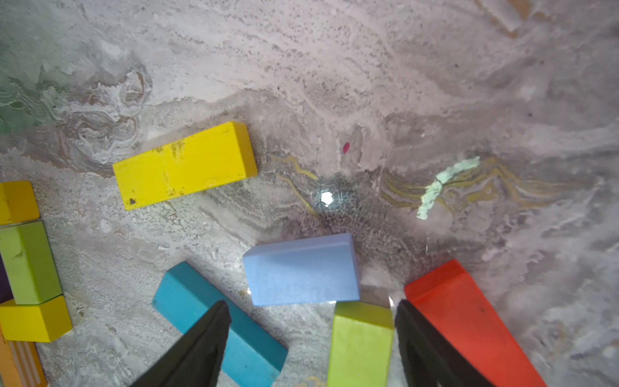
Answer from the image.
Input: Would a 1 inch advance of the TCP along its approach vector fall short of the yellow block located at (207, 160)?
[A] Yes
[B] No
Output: A
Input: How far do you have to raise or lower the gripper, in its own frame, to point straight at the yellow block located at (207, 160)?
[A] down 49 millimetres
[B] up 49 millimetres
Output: B
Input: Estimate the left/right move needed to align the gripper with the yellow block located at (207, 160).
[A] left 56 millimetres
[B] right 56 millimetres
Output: A
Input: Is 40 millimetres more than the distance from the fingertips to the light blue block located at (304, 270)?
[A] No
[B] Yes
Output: B
